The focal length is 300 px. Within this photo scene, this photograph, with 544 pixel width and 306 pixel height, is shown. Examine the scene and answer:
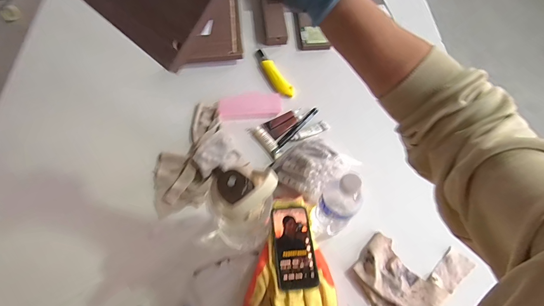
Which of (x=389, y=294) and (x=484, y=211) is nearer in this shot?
(x=484, y=211)

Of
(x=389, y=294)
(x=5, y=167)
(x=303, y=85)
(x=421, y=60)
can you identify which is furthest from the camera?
(x=303, y=85)

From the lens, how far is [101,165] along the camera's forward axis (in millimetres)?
650

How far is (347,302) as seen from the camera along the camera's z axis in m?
0.598

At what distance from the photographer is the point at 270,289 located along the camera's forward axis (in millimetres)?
565

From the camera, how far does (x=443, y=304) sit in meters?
0.574

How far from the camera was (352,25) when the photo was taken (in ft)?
1.073

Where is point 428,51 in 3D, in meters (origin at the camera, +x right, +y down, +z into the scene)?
(0.160, -0.104, 0.319)

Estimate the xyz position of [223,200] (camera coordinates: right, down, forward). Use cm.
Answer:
(-7.1, 6.9, 44.0)

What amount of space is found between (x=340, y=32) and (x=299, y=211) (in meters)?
0.390

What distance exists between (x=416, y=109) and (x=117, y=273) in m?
0.606

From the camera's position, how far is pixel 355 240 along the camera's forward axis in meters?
0.649

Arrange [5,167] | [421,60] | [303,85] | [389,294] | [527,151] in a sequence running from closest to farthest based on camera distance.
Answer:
[527,151]
[421,60]
[389,294]
[5,167]
[303,85]

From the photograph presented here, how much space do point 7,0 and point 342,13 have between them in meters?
2.640

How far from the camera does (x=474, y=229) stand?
30.0 centimetres

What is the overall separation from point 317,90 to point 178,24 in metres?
0.616

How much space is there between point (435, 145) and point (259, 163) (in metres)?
0.494

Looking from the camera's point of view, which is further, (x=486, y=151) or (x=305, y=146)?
(x=305, y=146)

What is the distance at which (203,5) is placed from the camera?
0.345m

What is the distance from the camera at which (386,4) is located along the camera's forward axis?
37.96 inches

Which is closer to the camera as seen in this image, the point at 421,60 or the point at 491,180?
the point at 491,180

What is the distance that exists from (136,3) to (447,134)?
0.387 metres

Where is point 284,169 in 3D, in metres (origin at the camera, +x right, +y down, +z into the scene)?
(0.025, 0.036, 0.665)
